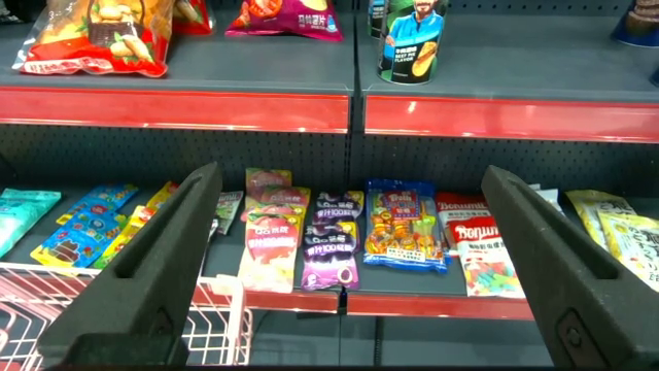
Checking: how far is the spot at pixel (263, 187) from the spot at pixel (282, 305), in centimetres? 29.1
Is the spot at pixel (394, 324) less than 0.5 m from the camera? No.
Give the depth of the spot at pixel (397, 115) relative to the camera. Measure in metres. 0.362
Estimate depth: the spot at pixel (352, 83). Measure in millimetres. 378
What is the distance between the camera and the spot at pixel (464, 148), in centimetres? 77.0
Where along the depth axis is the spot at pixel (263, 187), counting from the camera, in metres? 0.815
